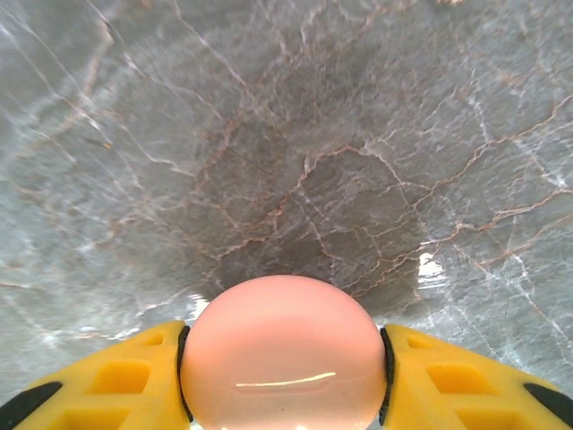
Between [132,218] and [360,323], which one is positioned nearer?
[360,323]

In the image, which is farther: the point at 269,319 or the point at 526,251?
the point at 526,251

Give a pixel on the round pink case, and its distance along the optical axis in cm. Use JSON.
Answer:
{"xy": [284, 327], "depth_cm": 7.3}

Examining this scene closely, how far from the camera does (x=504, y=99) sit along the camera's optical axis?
0.082 meters

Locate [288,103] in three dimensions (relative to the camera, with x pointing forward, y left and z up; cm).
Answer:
(8.6, 0.0, 2.7)

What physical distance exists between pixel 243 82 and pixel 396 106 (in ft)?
0.123

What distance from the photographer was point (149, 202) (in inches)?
3.82

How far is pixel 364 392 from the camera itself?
0.244ft

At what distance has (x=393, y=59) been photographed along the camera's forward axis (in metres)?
0.081

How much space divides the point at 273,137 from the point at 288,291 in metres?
0.038

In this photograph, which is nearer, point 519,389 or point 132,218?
point 519,389

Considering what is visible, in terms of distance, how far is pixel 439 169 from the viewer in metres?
0.089

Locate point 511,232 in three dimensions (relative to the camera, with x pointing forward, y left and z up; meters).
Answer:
(0.093, -0.059, -0.005)

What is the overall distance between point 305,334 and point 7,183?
3.67 inches

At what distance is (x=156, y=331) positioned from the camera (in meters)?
0.083

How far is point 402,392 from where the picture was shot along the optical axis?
2.55 inches

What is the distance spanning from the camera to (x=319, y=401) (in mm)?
73

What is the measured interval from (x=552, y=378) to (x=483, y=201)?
65 millimetres
